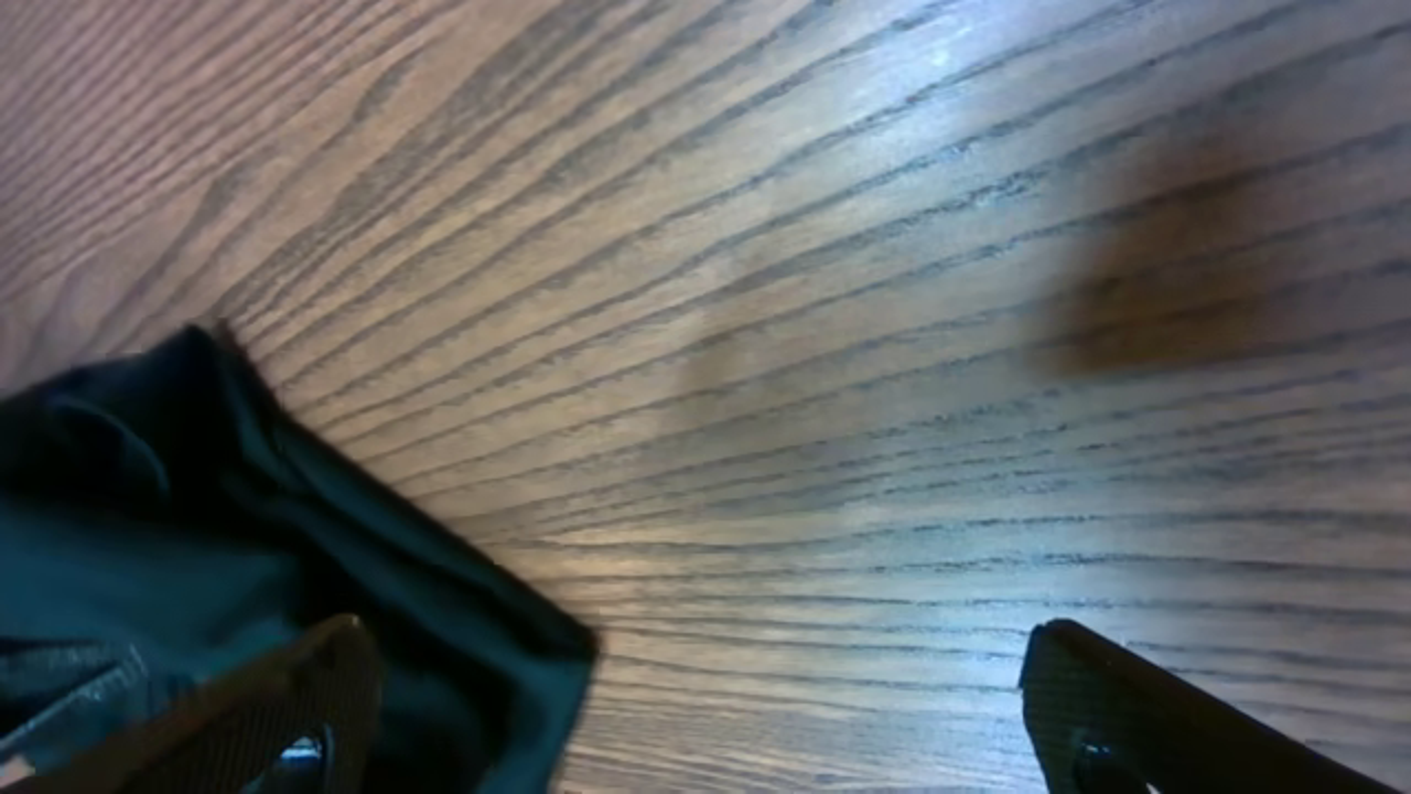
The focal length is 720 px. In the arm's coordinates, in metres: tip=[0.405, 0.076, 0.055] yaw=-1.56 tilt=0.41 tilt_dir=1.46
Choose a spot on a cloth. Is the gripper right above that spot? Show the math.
Cloth: pixel (139, 475)
Spot straight below the gripper: (821, 459)
Offset right in the image ≈ -0.217 m
Offset up in the image ≈ -0.043 m
Image right, in the arm's axes = (cos(yaw), sin(yaw)) = (cos(-1.56), sin(-1.56)) = (0.011, -1.000)
Image up, in the arm's axes = (-sin(yaw), cos(yaw)) = (1.000, 0.011)
Move = offset right × image right + offset up × image up = -0.217 × (0.011, -1.000) + (-0.043) × (1.000, 0.011) = (-0.045, 0.217) m
Target = tip + move = (0.405, 0.076) + (-0.045, 0.217) = (0.360, 0.293) m
Length of the move = √((-0.045)² + 0.217²) = 0.222 m
Lined up (within 0.02 m)? 0.222 ≥ 0.02, so no
